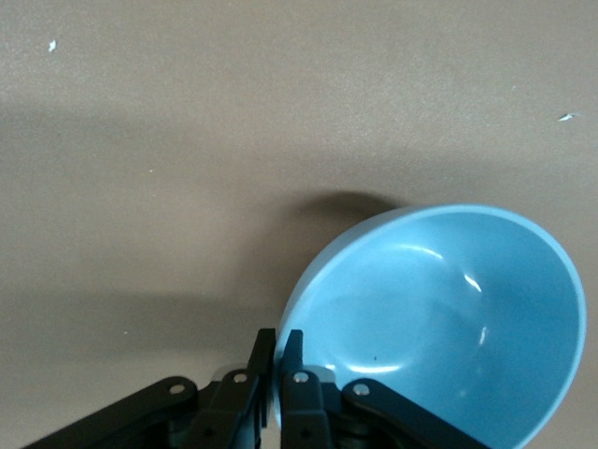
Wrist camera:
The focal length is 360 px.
* **sensor-to-spot at pixel x=541, y=276 distance:** 153 mm
* **the blue bowl @ x=448, y=318 camera depth:** 185 mm
* **sensor-to-spot at pixel x=49, y=425 distance:** 174 mm
* **greater camera distance (the spot at pixel x=196, y=115, the spot at pixel x=567, y=397):** the spot at pixel x=567, y=397
* **distance from the spot at pixel x=135, y=370 to the spot at pixel x=476, y=71:** 216 mm
